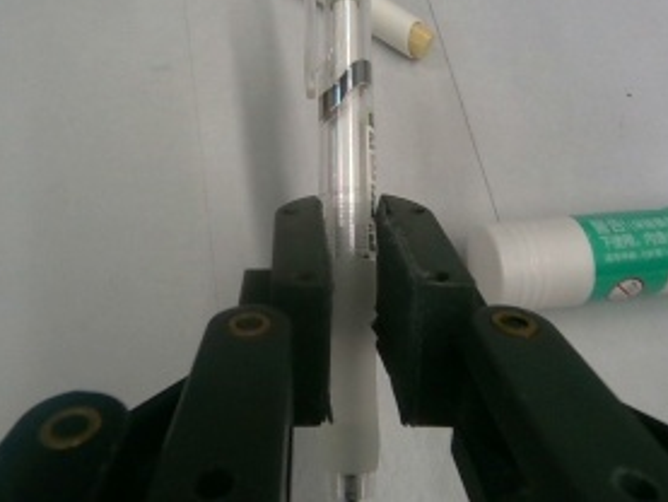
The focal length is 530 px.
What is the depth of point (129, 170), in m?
0.172
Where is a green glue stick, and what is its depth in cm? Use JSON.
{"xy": [567, 261], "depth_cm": 13.8}
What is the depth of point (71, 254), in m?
0.162
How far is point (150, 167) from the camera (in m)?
0.172
